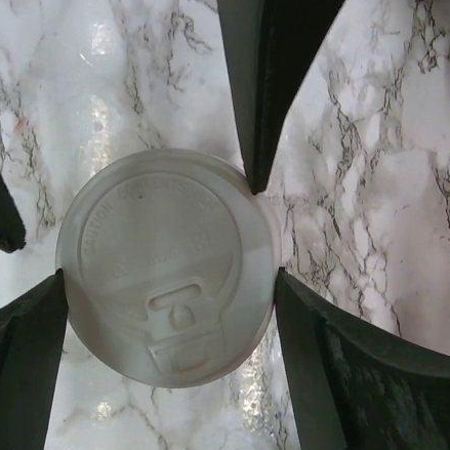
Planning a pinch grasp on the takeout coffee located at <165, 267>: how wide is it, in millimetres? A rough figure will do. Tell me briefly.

I'd estimate 79 mm.

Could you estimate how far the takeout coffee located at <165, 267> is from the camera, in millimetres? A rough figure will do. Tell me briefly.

About 144 mm from the camera.

